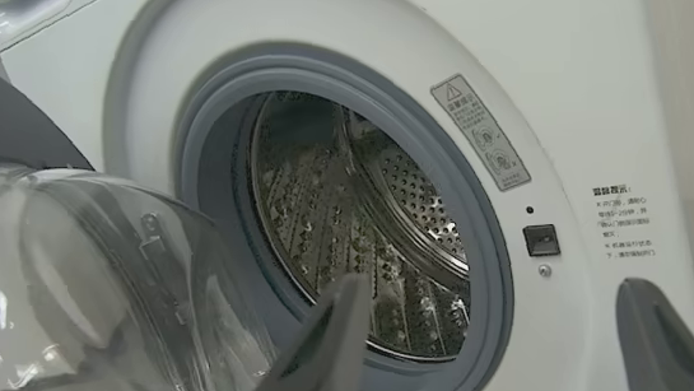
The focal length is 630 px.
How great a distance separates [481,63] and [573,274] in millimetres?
146

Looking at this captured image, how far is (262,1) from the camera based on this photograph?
1.466 ft

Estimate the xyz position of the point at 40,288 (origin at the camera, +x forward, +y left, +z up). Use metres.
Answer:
(0.363, 0.156, -0.048)

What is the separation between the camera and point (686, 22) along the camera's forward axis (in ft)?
1.143

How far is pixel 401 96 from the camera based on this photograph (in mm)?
412

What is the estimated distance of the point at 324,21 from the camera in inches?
16.62

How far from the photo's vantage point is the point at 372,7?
39.4 cm

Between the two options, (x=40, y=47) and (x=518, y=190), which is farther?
(x=40, y=47)

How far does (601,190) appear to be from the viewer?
0.334 meters

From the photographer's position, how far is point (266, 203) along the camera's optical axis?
64.8 centimetres

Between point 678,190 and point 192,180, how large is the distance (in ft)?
1.305

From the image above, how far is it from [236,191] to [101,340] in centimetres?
23.8

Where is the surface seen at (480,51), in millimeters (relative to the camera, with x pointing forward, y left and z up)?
(346, -74, 81)

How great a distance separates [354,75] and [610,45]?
17.6 cm

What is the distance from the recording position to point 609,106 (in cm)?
31.3

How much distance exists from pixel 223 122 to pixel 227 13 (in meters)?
0.107

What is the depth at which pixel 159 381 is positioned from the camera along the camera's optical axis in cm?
42.2

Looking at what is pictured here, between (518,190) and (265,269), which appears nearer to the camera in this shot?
(518,190)

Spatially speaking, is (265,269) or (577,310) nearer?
(577,310)

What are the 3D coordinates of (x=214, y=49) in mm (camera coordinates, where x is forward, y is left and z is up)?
(491, 94, 108)

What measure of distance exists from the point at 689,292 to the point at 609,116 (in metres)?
0.111
